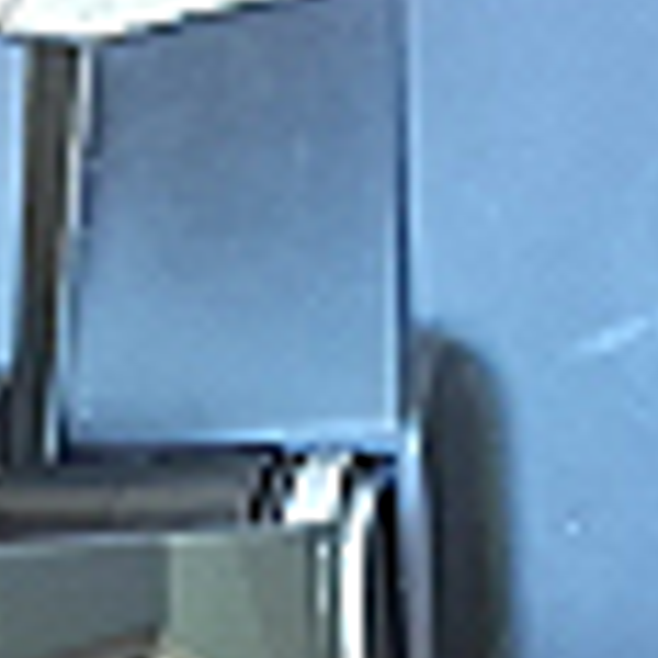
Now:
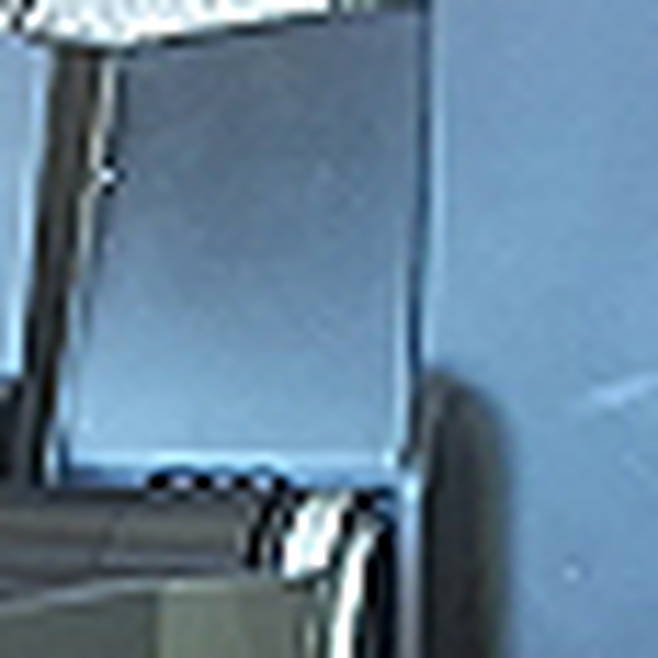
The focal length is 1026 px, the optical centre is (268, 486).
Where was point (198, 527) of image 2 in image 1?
[198, 496]
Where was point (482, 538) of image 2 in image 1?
[483, 493]
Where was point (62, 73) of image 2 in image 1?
[39, 71]
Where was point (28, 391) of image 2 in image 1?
[25, 379]
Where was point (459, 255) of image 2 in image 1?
[443, 215]
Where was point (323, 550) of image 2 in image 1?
[324, 506]
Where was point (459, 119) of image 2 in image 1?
[434, 81]
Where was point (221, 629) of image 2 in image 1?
[228, 581]
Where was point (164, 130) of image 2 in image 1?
[143, 118]
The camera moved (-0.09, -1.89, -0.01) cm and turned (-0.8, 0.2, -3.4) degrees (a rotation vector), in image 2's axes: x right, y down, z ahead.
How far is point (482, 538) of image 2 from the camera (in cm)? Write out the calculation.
Same point in image 1: (483, 493)
Lens distortion: small
With the camera's turn undone = (483, 493) rotated by (0.8, -0.2, 3.4) degrees = (479, 491)
Parallax in y = 491 - 538 = -47 px
Pixels from centre = 491 - 486 = 5 px
Depth = (focal length * move down - pixels from centre * move ahead) / parallax = (1026 * (-1.89) - 5 * (-0.01)) / (-47) = (-1939.14 - (-0.05)) / (-47) = -1939.09 / (-47) = 41.3 cm
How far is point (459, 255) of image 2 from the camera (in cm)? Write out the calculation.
Same point in image 1: (443, 215)
Lens distortion: small
With the camera's turn undone = (443, 215) rotated by (0.8, -0.2, 3.4) degrees = (456, 211)
Parallax in y = 211 - 255 = -44 px
Pixels from centre = 211 - 486 = -275 px
Depth = (focal length * move down - pixels from centre * move ahead) / parallax = (1026 * (-1.89) - (-275) * (-0.01)) / (-44) = (-1939.14 - 2.75) / (-44) = -1941.89 / (-44) = 44.1 cm
